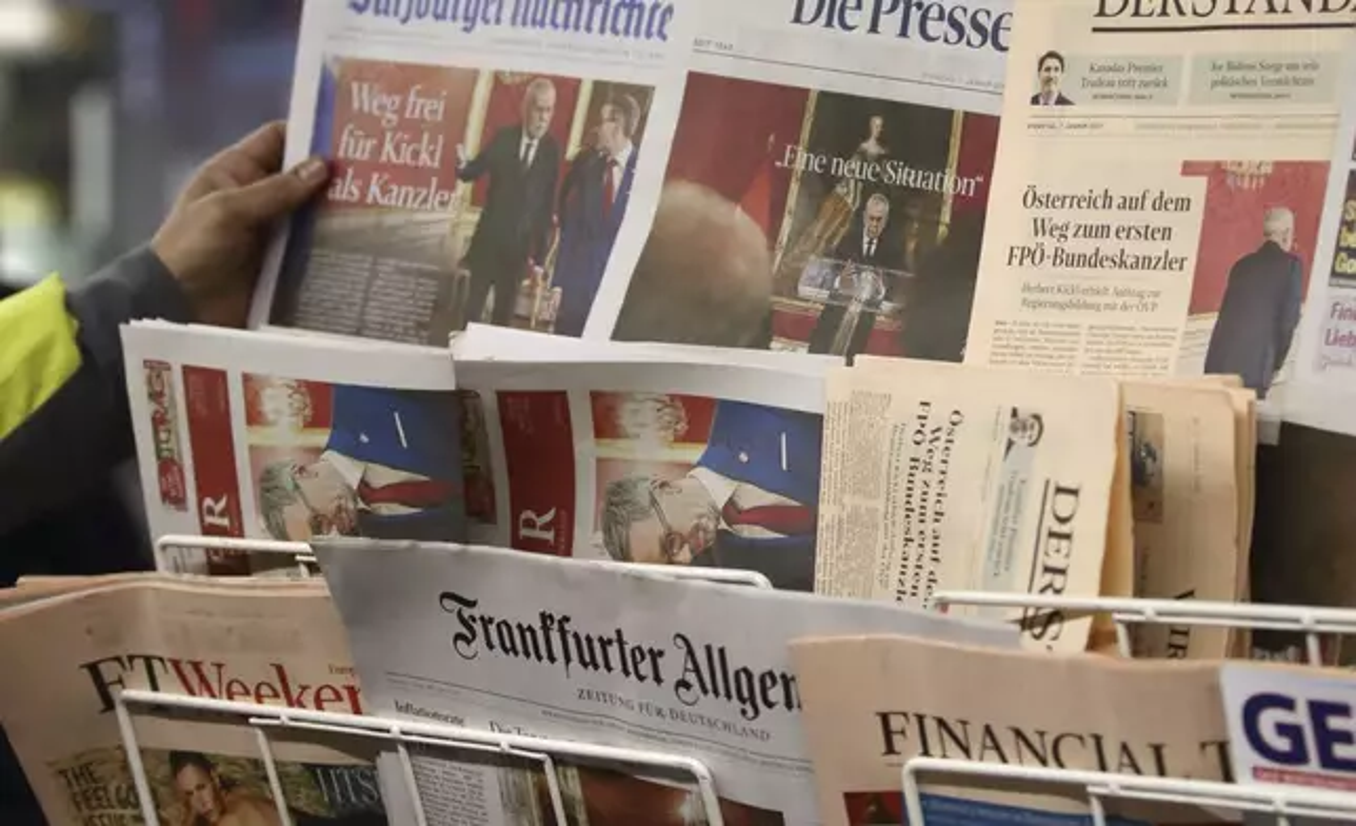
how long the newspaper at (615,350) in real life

~0.30 m

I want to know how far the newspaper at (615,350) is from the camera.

~1.69 m

